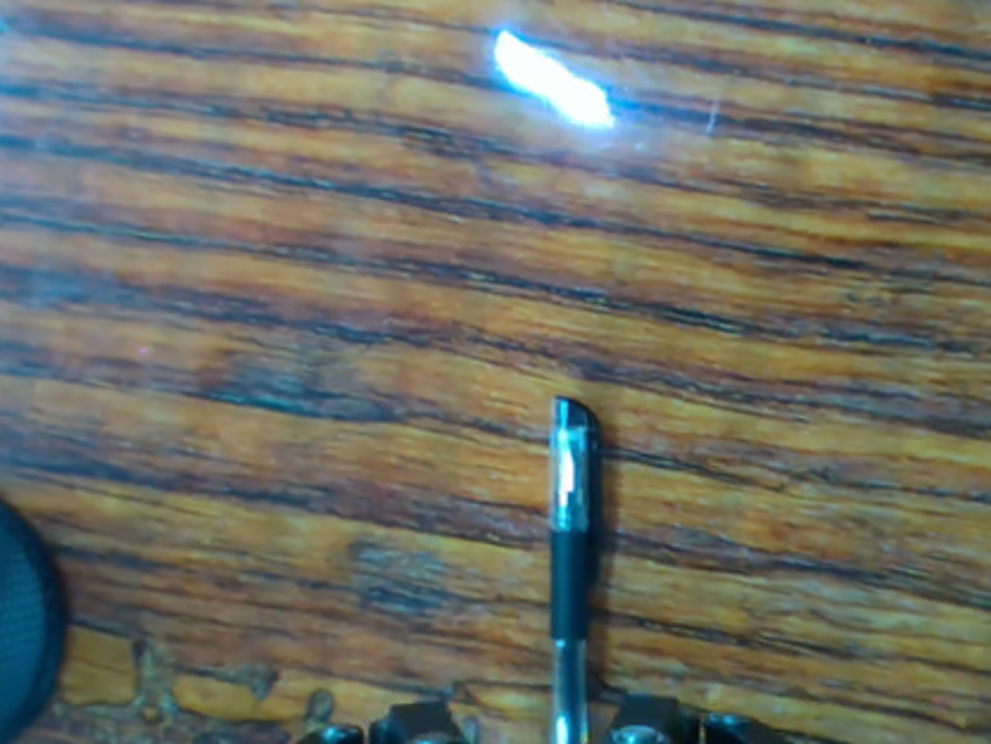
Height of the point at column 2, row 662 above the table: 0.7 in
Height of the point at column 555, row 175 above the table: 0.0 in
